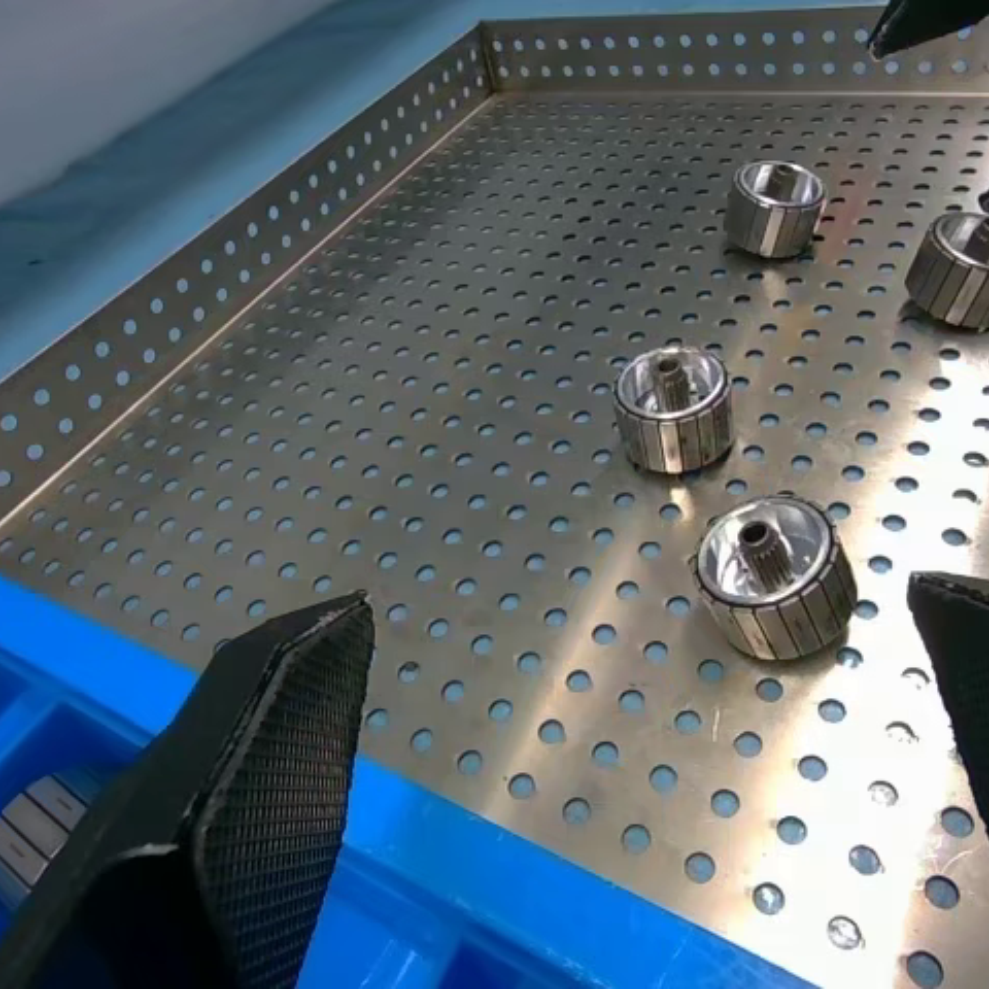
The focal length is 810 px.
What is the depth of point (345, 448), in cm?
30.3
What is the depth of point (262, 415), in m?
0.329
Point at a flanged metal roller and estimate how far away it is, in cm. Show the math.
Position in the image: (771, 567)
Opposite edges: (739, 505), (813, 652)
Size in the image = sqrt((813 - 739)**2 + (652 - 505)**2) = 165 px
True size ~ 4.2 cm
Distance = focal length * true size / size in the image = 810 * 4.2 / 165 = 20.6 cm
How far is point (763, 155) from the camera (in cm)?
39.2
